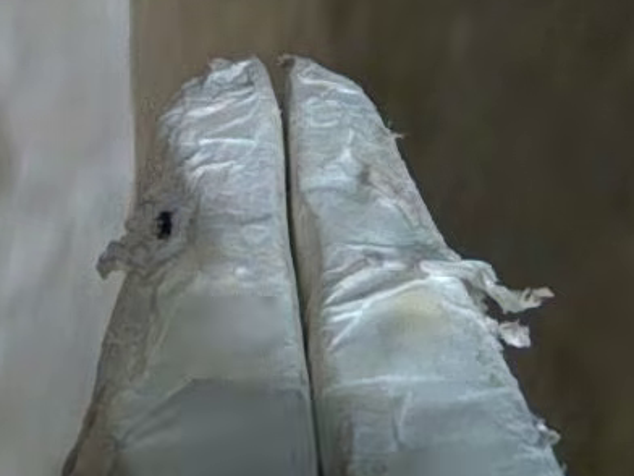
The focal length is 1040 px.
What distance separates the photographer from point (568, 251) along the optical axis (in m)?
0.377

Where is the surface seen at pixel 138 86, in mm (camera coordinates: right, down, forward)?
(-117, -98, 657)

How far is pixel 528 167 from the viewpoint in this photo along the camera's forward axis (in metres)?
0.380

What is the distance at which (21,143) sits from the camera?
639 mm

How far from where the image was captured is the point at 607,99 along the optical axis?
1.127 ft

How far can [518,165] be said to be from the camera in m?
0.384

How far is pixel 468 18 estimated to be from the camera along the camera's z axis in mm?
386

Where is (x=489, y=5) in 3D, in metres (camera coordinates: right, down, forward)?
(0.060, -0.083, 0.375)

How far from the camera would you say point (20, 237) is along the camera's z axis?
25.99 inches

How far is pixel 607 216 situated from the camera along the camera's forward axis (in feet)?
1.172

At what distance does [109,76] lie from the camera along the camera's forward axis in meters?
0.657
